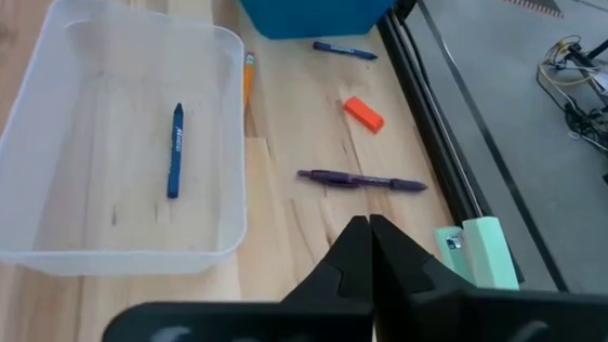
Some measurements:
depth from camera for point [547, 10]
Use a full sentence.
The camera depth at point [547, 10] is 10.5 feet.
depth from camera for point [490, 41]
Use a full sentence.
The camera depth at point [490, 41] is 8.2 feet.
depth from camera for point [477, 82]
Use a full sentence.
The camera depth at point [477, 82] is 7.1 feet.
